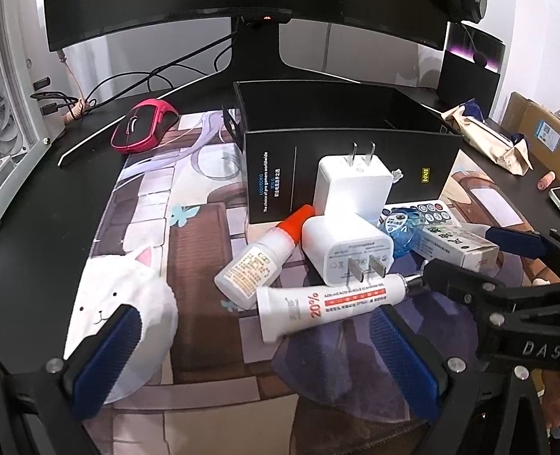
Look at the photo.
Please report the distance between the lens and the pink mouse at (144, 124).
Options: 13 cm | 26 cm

26 cm

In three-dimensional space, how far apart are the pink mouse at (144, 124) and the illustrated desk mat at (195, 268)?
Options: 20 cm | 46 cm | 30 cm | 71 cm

20 cm

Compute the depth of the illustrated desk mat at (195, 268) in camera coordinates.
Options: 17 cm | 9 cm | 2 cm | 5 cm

17 cm

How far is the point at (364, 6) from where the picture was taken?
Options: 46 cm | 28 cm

28 cm

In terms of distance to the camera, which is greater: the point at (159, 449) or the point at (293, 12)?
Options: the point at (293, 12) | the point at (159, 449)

the point at (293, 12)

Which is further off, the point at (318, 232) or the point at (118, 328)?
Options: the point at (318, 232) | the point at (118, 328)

the point at (318, 232)

